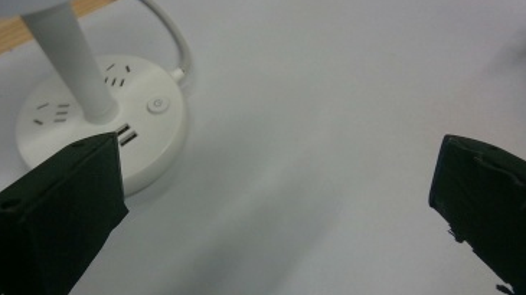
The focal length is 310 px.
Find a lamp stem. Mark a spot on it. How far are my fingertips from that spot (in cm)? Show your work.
Where the fingertips would meet: pixel (273, 153), depth ≈ 11.4 cm
Lamp stem: pixel (52, 23), depth ≈ 14.9 cm
Forward = object depth - fingertip depth = 14.9 - 11.4 = 3.5 cm
Right of the fingertips ≈ -10.3 cm
Down from the fingertips ≈ -6.0 cm
Total distance = √(forward² + right² + down²) = √(3.5² + (-10.3)² + (-6.0)²) = 12.4 cm
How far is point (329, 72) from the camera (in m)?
0.298
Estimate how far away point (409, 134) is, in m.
0.267
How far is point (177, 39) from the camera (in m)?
0.305
